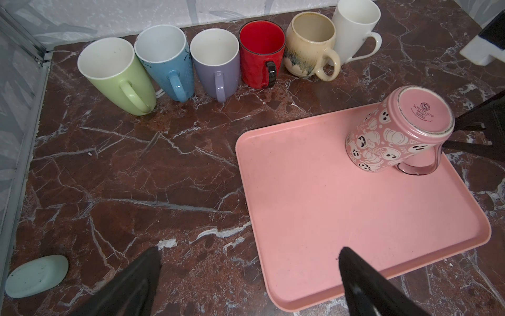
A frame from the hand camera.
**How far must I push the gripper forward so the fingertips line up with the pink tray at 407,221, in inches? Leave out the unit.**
6.2

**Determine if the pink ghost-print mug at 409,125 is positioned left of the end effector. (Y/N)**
N.

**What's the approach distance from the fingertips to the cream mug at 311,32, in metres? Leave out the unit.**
0.381

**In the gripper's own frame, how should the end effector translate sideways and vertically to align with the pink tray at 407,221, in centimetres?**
right: 26.2; down: 13.5

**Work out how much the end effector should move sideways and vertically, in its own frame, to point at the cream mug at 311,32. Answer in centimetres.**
right: 12.6; up: 14.0

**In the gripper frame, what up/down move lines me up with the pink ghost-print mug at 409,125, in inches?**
up: 0.8

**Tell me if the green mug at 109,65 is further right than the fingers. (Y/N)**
N.

